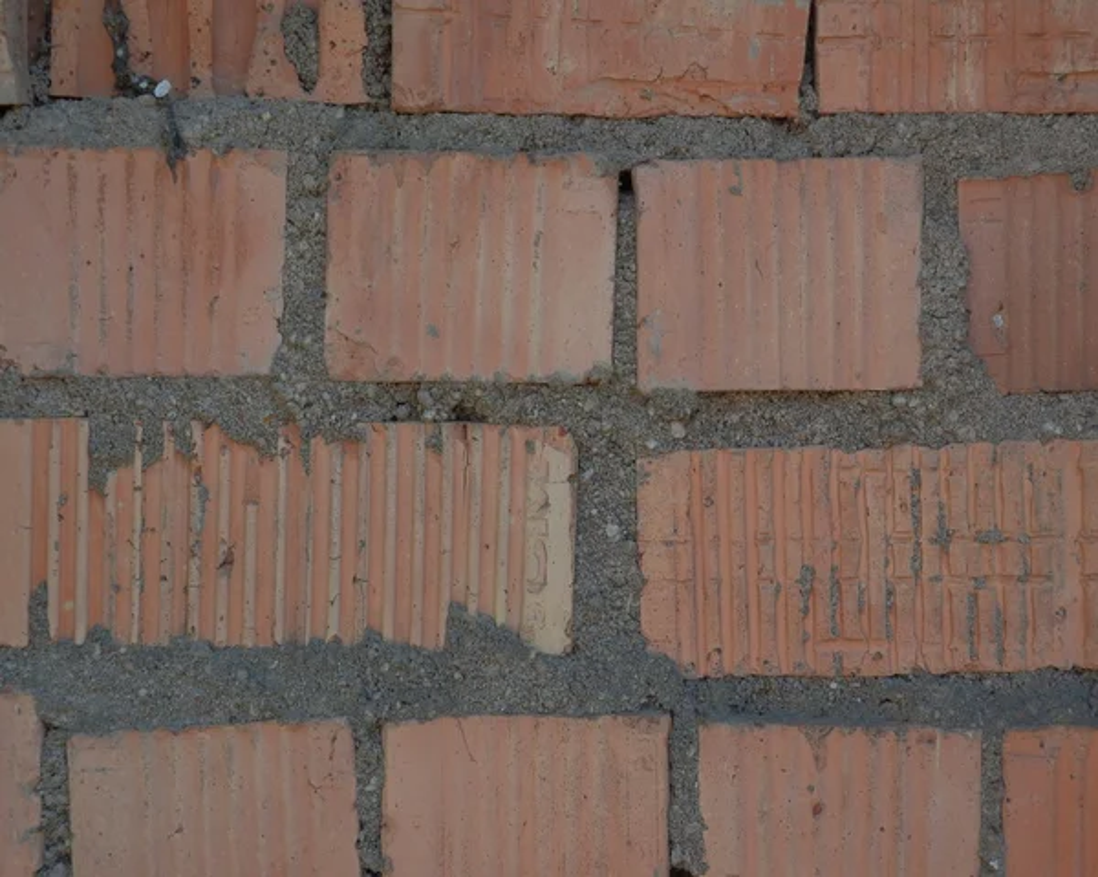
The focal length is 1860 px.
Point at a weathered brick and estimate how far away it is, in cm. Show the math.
Pixel: (302, 535)
Endpoints: (0, 530), (571, 535)
Size in the image = √((571 - 0)² + (535 - 530)²) = 571 px
True size ≈ 23.3 cm
Depth = focal length · true size / size in the image = 1860 · 23.3 / 571 = 75.9 cm
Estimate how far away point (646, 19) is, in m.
0.759
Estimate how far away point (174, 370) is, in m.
0.756
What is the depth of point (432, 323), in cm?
75.7
